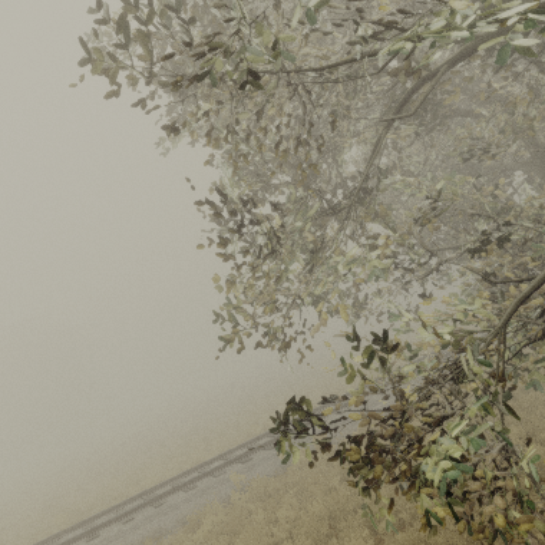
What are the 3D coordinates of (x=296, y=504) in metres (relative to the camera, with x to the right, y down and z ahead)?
(0.44, 5.52, 11.48)

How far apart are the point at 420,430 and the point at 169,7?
5507 millimetres

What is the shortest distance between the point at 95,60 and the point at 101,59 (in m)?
0.27

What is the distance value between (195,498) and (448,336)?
1133 cm

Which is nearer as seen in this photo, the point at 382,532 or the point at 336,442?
the point at 382,532

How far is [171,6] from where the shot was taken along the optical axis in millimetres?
4564

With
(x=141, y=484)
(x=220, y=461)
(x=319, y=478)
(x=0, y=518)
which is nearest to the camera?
(x=319, y=478)

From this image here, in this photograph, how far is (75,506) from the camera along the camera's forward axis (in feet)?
65.6

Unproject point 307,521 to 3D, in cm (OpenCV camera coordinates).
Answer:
(61, 510, 994)

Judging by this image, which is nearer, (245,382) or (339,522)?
(339,522)

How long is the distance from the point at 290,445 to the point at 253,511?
7893 millimetres

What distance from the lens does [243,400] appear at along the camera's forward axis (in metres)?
34.1

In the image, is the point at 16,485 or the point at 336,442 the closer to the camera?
the point at 336,442

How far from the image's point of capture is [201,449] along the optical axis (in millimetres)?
22692

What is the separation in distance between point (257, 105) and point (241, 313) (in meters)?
3.44

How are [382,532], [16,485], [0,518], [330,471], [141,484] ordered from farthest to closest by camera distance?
1. [16,485]
2. [0,518]
3. [141,484]
4. [330,471]
5. [382,532]

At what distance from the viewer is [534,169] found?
11.9m

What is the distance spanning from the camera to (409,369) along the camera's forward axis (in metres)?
6.90

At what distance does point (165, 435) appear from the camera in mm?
32107

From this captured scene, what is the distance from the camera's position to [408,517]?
9.63 metres
